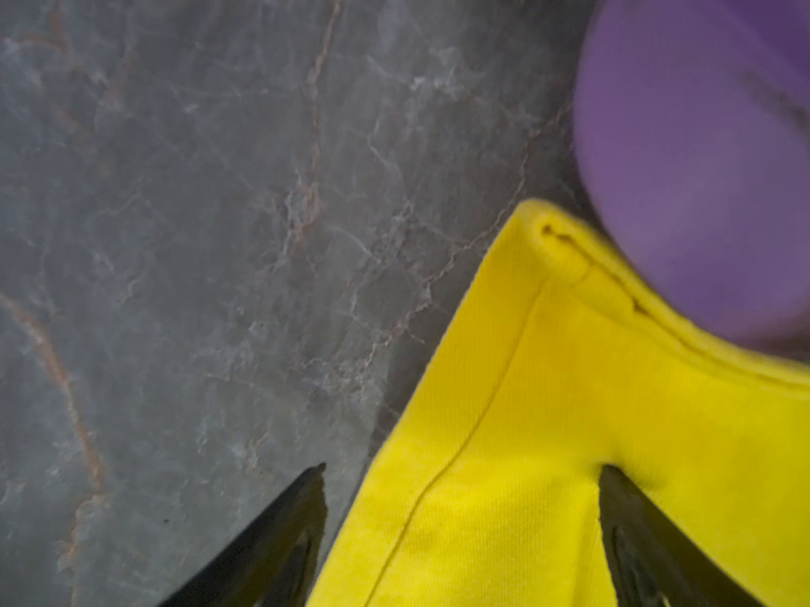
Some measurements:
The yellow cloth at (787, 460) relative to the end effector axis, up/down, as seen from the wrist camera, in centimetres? 0.9 up
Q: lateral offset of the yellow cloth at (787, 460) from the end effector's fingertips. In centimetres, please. 9.0 to the right
